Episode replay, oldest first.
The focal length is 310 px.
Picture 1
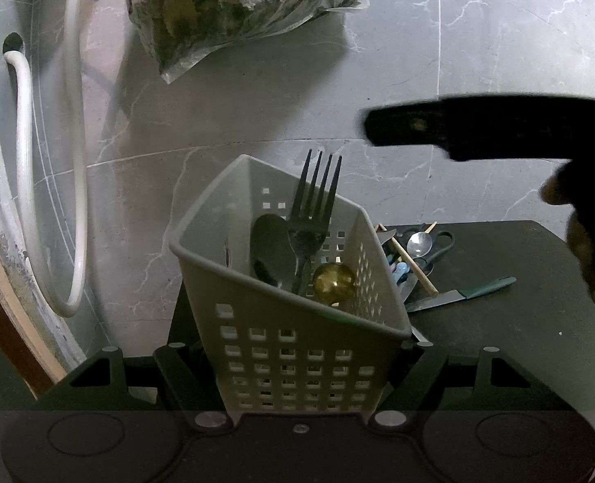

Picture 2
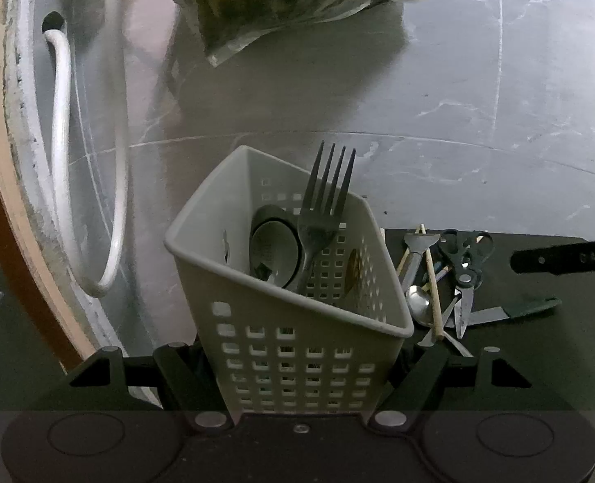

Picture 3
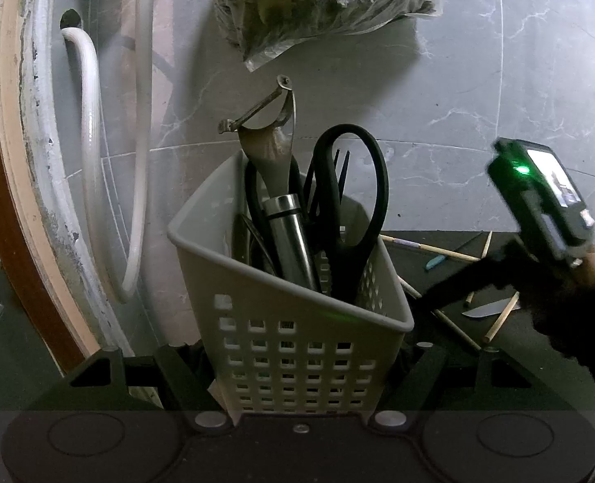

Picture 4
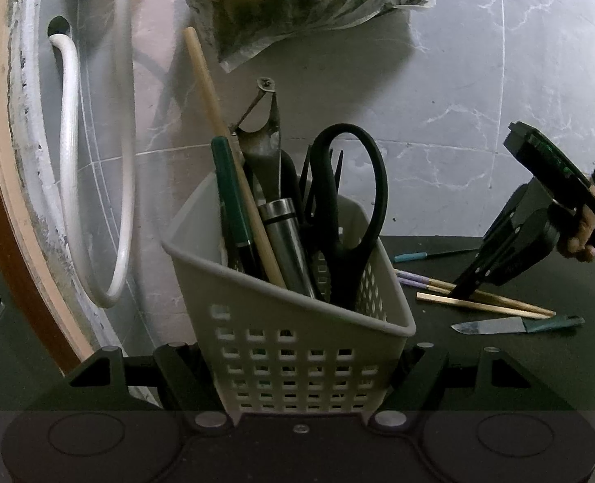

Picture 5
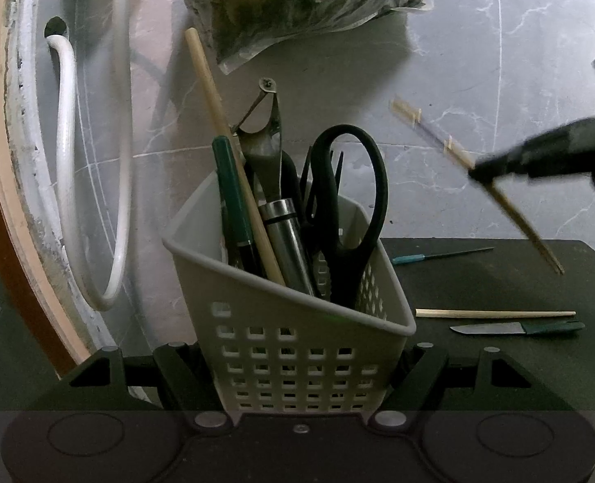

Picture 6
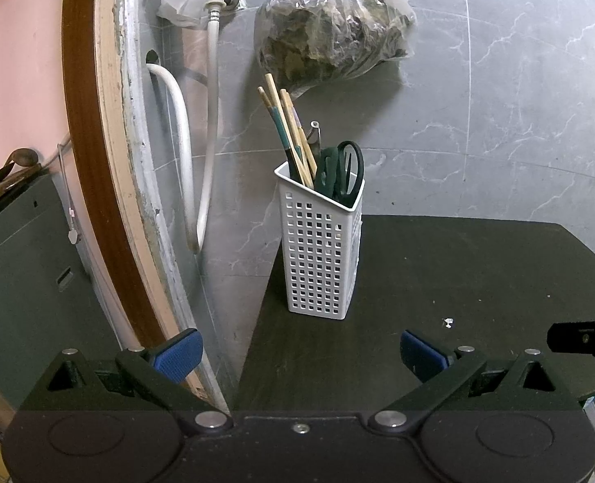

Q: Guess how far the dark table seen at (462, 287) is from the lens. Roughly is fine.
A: 39 cm, roughly.
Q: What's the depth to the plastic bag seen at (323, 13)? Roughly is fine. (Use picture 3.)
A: It's about 21 cm away.
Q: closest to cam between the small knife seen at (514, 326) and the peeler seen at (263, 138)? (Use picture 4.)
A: It's the peeler.
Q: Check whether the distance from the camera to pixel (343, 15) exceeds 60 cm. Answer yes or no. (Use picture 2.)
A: No.
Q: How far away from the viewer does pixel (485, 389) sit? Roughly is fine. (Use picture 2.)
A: 6 cm from the camera.
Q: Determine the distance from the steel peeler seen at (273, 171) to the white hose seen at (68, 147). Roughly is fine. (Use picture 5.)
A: My estimate is 21 cm.
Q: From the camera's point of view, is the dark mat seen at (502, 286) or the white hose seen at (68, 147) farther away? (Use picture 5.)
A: Farther: the dark mat
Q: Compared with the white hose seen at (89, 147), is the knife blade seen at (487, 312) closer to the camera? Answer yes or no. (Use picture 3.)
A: No.
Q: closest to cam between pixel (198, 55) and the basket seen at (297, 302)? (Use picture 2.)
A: Pretty sure it's the basket seen at (297, 302).
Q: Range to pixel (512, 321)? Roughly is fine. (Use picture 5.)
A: It's roughly 28 cm from the lens.
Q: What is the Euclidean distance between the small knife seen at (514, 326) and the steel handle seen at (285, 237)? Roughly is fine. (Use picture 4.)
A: Just about 29 cm.
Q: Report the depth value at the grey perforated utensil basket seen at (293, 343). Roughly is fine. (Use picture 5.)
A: The camera is 9 cm from the grey perforated utensil basket seen at (293, 343).
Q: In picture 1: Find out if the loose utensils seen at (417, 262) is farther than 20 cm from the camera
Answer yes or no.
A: Yes.
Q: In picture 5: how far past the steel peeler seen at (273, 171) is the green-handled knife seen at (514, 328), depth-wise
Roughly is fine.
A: I'd say 11 cm.
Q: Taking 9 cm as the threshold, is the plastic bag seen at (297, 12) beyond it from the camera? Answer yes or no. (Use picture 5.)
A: Yes.
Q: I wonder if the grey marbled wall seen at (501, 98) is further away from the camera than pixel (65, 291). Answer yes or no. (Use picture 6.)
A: No.
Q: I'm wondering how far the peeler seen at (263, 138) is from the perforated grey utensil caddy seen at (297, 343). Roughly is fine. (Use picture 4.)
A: roughly 10 cm
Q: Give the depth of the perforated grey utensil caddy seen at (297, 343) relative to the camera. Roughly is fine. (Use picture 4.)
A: It's 9 cm away.
